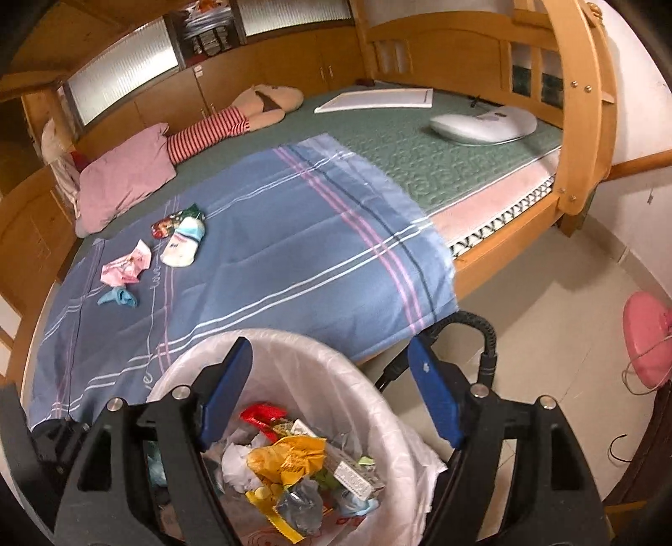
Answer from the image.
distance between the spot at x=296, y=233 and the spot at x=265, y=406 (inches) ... 10.1
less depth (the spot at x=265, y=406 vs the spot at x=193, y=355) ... spot at x=193, y=355
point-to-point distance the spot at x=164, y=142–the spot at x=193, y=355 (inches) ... 44.1
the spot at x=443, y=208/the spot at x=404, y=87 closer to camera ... spot at x=443, y=208
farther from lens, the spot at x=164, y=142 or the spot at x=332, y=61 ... spot at x=332, y=61
